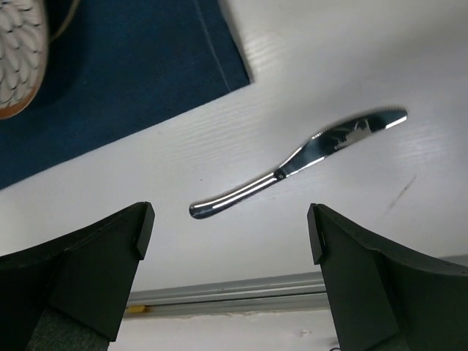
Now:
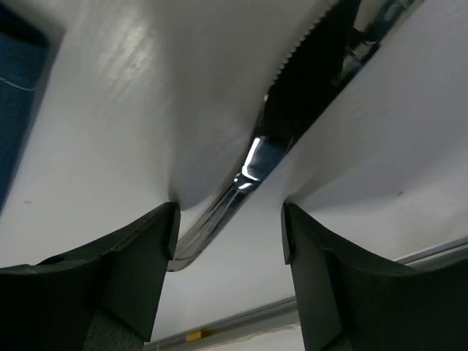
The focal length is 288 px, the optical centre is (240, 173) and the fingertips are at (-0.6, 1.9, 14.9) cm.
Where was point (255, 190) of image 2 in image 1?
[281, 180]
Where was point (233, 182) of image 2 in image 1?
[270, 173]
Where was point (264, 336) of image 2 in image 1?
[202, 317]
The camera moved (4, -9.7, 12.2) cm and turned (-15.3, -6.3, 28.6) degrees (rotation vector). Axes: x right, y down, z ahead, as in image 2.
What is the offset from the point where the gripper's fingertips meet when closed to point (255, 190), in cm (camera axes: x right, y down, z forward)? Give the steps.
In image 1: (281, 180)
Lens distortion: small
Without the rotation = (281, 180) rotated by (15.3, 6.3, -28.6) degrees = (294, 74)
Shift in y = 74 − 190 = -116 px
Pixels from centre = 74 − 173 = -99 px
Depth = (focal length × move down − pixels from centre × move ahead) ÷ shift = (288 × (-9.7) − (-99) × 12.2) ÷ (-116) = (-2793.6 − (-1207.8)) ÷ (-116) = -1585.8 ÷ (-116) = 13.7 cm
Right of the camera = (x − centre x) × depth ÷ focal length = (255 − 240) × 13.7 ÷ 288 = 0.7 cm
Down from the camera = (y − centre y) × depth ÷ focal length = (190 − 173) × 13.7 ÷ 288 = 0.8 cm
Offset = (right, down, depth) − fingertips = (0.7, 0.8, 13.7) − (-0.6, 1.9, 14.9) = (1.3, -1.1, -1.2) cm
Between the fingers? maybe
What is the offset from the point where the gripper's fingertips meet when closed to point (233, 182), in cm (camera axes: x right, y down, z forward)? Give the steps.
In image 1: (270, 173)
Lens distortion: small
Without the rotation = (270, 173) rotated by (15.3, 6.3, -28.6) degrees = (280, 73)
Shift in y = 73 − 182 = -109 px
Pixels from centre = 73 − 173 = -100 px
Depth = (focal length × move down − pixels from centre × move ahead) ÷ shift = (288 × (-9.7) − (-100) × 12.2) ÷ (-109) = (-2793.6 − (-1220)) ÷ (-109) = -1573.6 ÷ (-109) = 14.4 cm
Right of the camera = (x − centre x) × depth ÷ focal length = (233 − 240) × 14.4 ÷ 288 = -0.3 cm
Down from the camera = (y − centre y) × depth ÷ focal length = (182 − 173) × 14.4 ÷ 288 = 0.4 cm
Offset = (right, down, depth) − fingertips = (-0.3, 0.4, 14.4) − (-0.6, 1.9, 14.9) = (0.3, -1.5, -0.5) cm
Between the fingers? maybe
